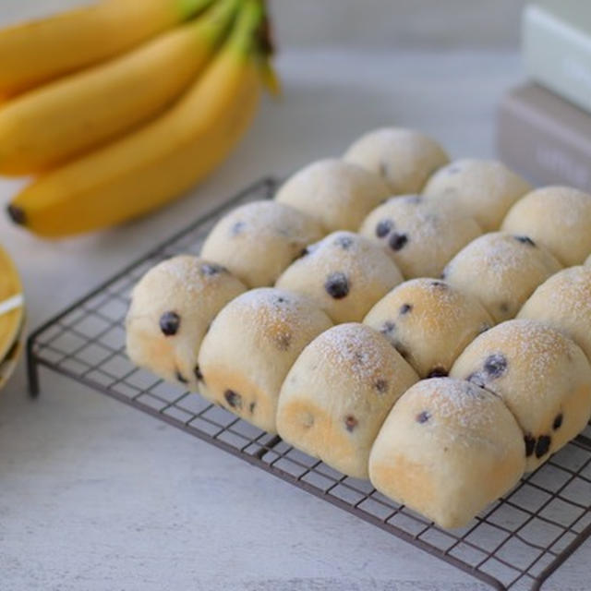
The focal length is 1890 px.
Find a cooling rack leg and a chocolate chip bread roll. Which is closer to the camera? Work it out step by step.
Cooling rack leg: pixel (32, 370), depth ≈ 75.4 cm
Chocolate chip bread roll: pixel (342, 395), depth ≈ 66.1 cm
Comparison: 66.1 < 75.4
Closer: chocolate chip bread roll
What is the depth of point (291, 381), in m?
0.675
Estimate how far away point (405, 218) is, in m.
0.745
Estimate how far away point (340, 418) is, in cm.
66.1
